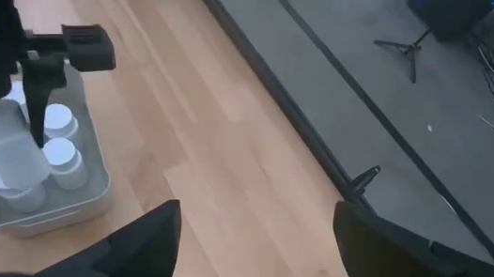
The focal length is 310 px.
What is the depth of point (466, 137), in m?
1.939
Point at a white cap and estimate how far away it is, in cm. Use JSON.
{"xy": [60, 150], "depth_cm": 35.0}
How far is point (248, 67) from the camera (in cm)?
57.3
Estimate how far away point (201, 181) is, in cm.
45.4
